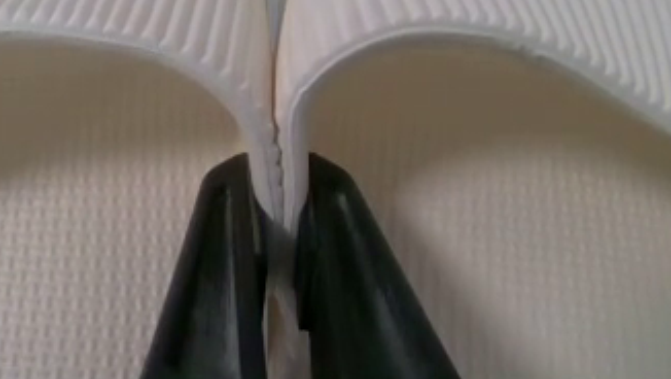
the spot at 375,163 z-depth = 5.8 inches
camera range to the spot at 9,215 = 5.9 inches
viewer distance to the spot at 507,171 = 6.1 inches
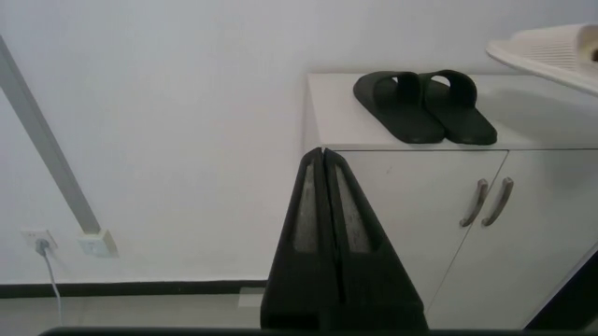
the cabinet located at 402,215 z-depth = 15.1 inches
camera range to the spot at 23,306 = 31.8 inches
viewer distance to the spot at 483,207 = 15.3 inches
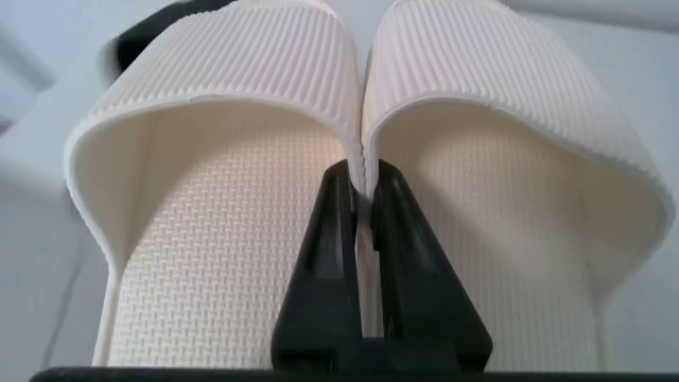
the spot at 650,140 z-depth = 9.5 inches
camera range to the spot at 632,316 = 7.8 inches
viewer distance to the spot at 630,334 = 7.7 inches
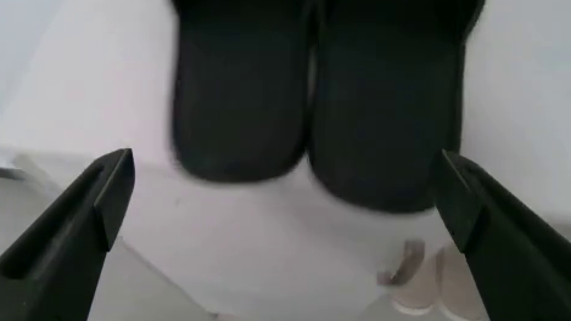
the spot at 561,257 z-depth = 3.3 inches
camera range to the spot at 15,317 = 2.4 inches
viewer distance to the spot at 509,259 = 3.5 inches
